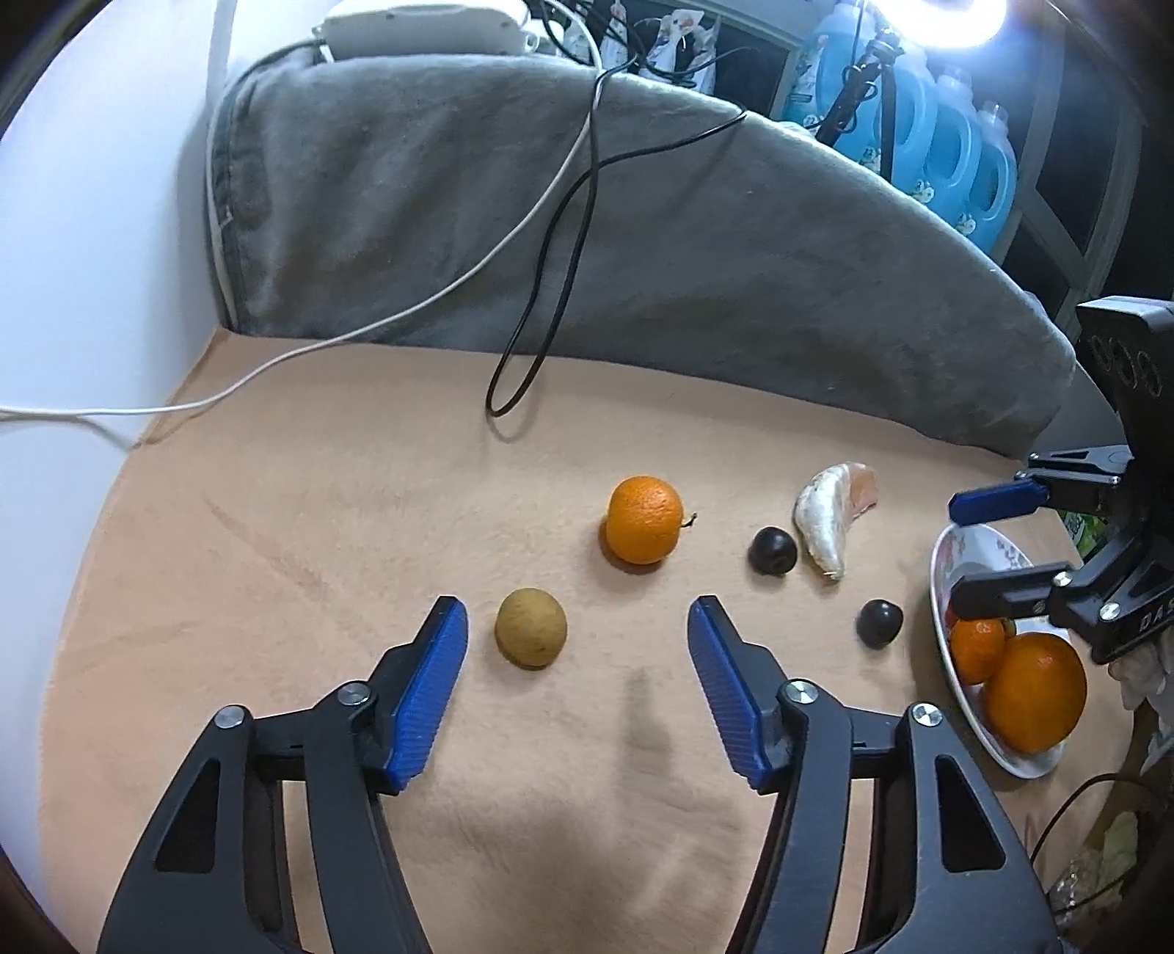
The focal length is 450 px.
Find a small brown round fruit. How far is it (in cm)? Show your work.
Location: (532, 621)
Edges: (496, 619), (566, 637)
Size in pixels = √((566 − 496)² + (637 − 619)²) = 72 px
True size ≈ 2.5 cm
Depth = focal length × true size / size in pixels = 450 × 2.5 / 72 = 15.6 cm
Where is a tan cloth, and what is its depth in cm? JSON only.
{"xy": [287, 531], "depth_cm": 16.5}
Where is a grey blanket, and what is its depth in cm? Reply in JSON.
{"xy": [743, 256], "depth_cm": 24.0}
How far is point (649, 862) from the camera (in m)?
0.109
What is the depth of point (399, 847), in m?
0.099
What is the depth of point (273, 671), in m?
0.126
